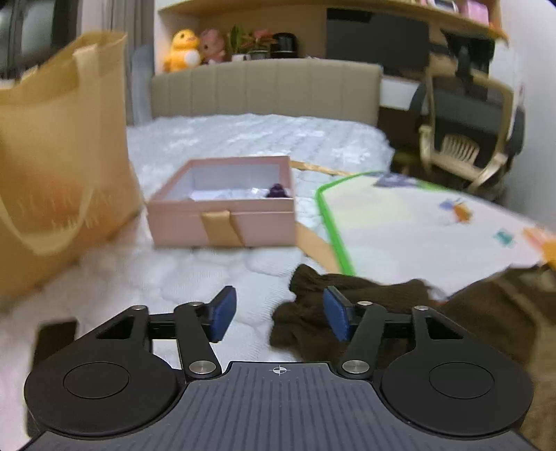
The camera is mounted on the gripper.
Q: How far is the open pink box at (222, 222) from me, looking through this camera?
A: ~308 mm
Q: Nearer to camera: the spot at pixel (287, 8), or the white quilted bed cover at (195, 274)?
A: the white quilted bed cover at (195, 274)
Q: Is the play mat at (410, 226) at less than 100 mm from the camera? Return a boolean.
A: false
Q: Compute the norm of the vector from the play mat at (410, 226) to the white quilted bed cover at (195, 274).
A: ~309 mm
